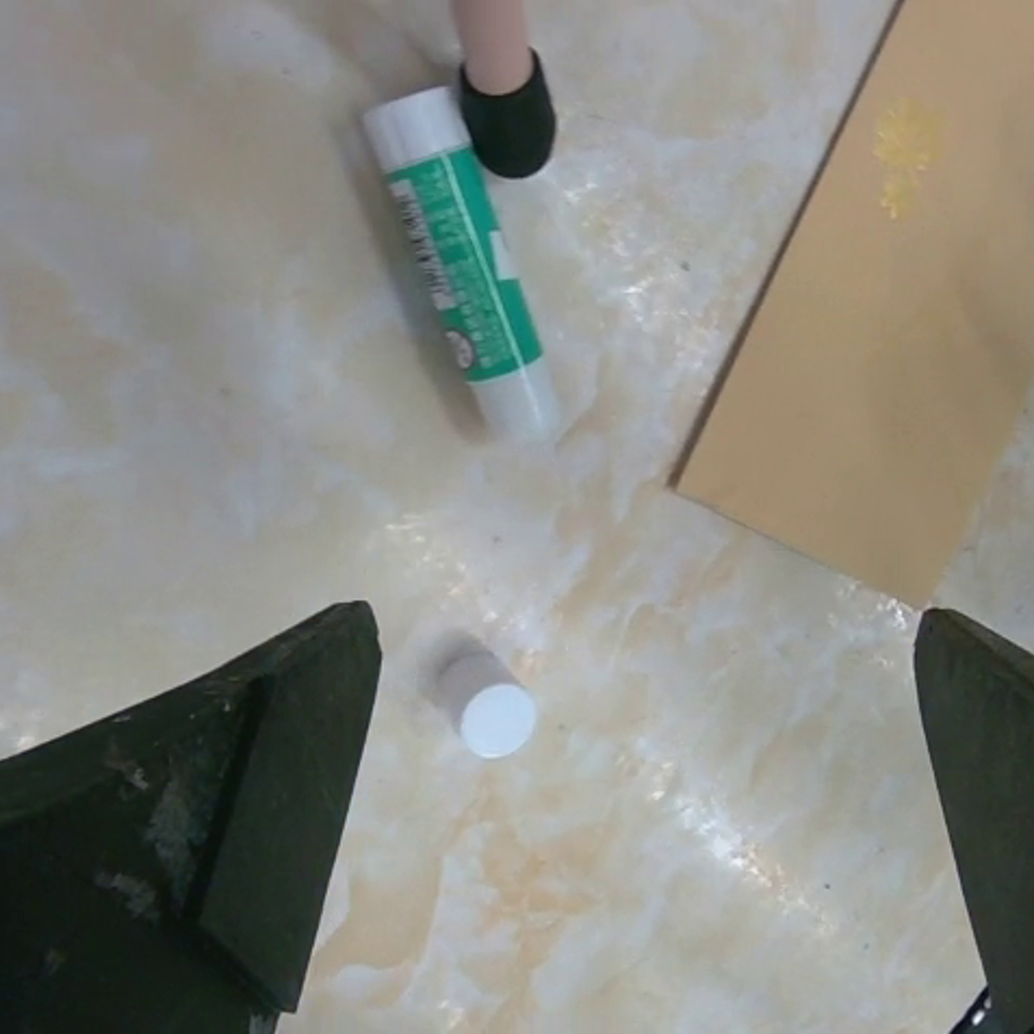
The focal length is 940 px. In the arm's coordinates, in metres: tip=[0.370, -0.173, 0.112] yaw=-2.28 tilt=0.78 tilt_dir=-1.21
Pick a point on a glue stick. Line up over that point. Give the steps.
Glue stick: pixel (417, 124)
Going straight down, the gripper lands at: (475, 520)
Error right in the image ≈ -0.016 m
Error up in the image ≈ 0.088 m
Image right, in the arm's axes = (cos(yaw), sin(yaw)) = (cos(-2.28), sin(-2.28)) = (-0.651, -0.759)
Image up, in the arm's axes = (-sin(yaw), cos(yaw)) = (0.759, -0.651)
Move = error right × image right + error up × image up = -0.016 × (-0.651, -0.759) + 0.088 × (0.759, -0.651) = (0.077, -0.045) m
New position = tip + move = (0.370, -0.173) + (0.077, -0.045) = (0.447, -0.218) m
Length of the move = √(0.077² + (-0.045)²) = 0.089 m
Already lined up (within 0.02 m)? 0.089 ≥ 0.02, so no
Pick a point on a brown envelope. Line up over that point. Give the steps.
Brown envelope: pixel (1024, 85)
Going straight down, the gripper lands at: (475, 520)
Error right in the image ≈ 0.171 m
Error up in the image ≈ 0.119 m
Image right, in the arm's axes = (cos(yaw), sin(yaw)) = (cos(-2.28), sin(-2.28)) = (-0.651, -0.759)
Image up, in the arm's axes = (-sin(yaw), cos(yaw)) = (0.759, -0.651)
Move = error right × image right + error up × image up = 0.171 × (-0.651, -0.759) + 0.119 × (0.759, -0.651) = (-0.021, -0.207) m
New position = tip + move = (0.370, -0.173) + (-0.021, -0.207) = (0.349, -0.380) m
Length of the move = √((-0.021)² + (-0.207)²) = 0.208 m
Already lined up (within 0.02 m)? 0.208 ≥ 0.02, so no
